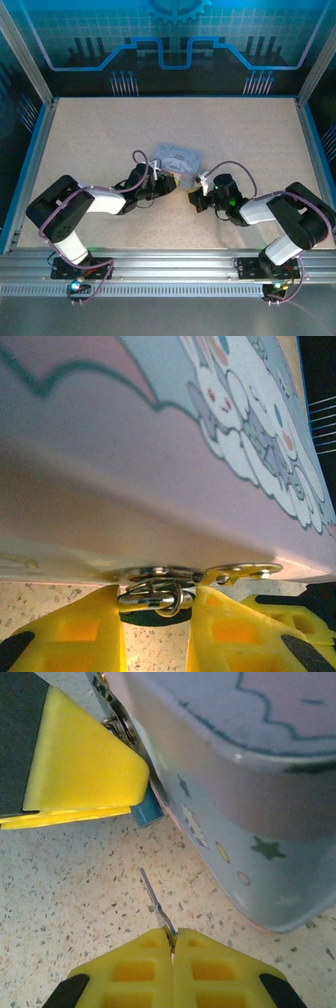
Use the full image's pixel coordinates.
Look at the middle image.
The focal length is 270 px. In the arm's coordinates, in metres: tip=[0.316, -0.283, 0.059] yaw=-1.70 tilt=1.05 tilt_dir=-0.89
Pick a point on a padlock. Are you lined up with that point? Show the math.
Padlock: pixel (151, 601)
Where the gripper would land if lowered straight down: (156, 603)
Offset right in the picture ≈ -0.011 m
Offset up in the picture ≈ 0.003 m
Picture right, in the arm's axes = (cos(yaw), sin(yaw)) = (cos(-1.70), sin(-1.70)) = (-0.129, -0.992)
Picture up, in the arm's axes = (-sin(yaw), cos(yaw)) = (0.992, -0.129)
Move = offset right · picture right + offset up · picture up = -0.011 · (-0.129, -0.992) + 0.003 · (0.992, -0.129) = (0.004, 0.011) m
New position = tip + move = (0.316, -0.283) + (0.004, 0.011) = (0.320, -0.272) m
Length of the move = √(0.004² + 0.011²) = 0.012 m
Lined up (within 0.02 m)? 0.012 < 0.02, so yes
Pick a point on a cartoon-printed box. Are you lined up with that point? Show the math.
Cartoon-printed box: pixel (139, 462)
Where the gripper would land if lowered straight down: (156, 603)
Offset right in the picture ≈ -0.048 m
Offset up in the picture ≈ 0.027 m
Picture right, in the arm's axes = (cos(yaw), sin(yaw)) = (cos(-1.70), sin(-1.70)) = (-0.129, -0.992)
Picture up, in the arm's axes = (-sin(yaw), cos(yaw)) = (0.992, -0.129)
Move = offset right · picture right + offset up · picture up = -0.048 · (-0.129, -0.992) + 0.027 · (0.992, -0.129) = (0.033, 0.044) m
New position = tip + move = (0.316, -0.283) + (0.033, 0.044) = (0.349, -0.239) m
Length of the move = √(0.033² + 0.044²) = 0.055 m
Lined up (within 0.02 m)? 0.055 ≥ 0.02, so no
